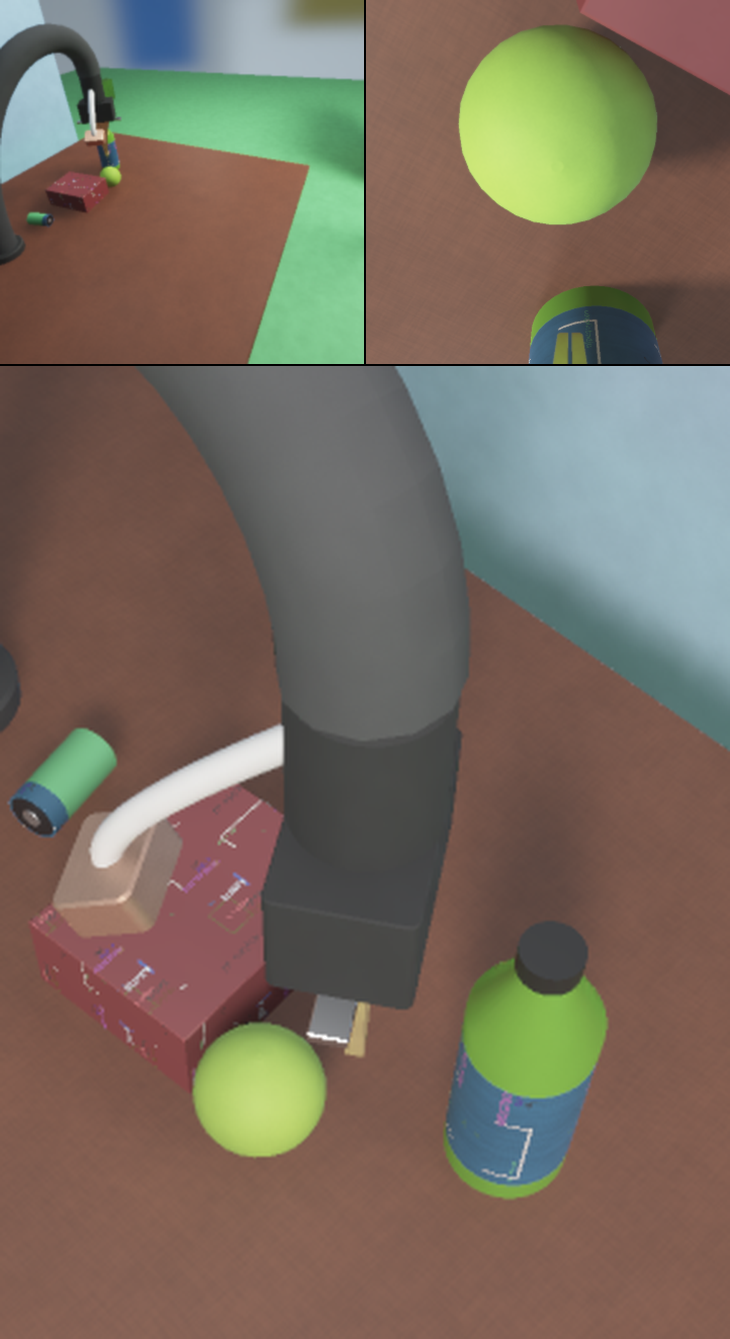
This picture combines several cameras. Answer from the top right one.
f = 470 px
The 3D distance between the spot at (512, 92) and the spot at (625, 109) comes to 3 centimeters.
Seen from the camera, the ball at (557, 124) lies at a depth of 13 centimeters.
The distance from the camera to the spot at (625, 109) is 13 centimeters.
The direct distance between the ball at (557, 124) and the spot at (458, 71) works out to 8 centimeters.
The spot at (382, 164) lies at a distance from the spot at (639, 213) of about 12 centimeters.
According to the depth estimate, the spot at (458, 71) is 19 centimeters from the camera.
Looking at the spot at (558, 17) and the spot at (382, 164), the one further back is the spot at (382, 164).
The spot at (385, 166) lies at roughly 21 centimeters from the camera.
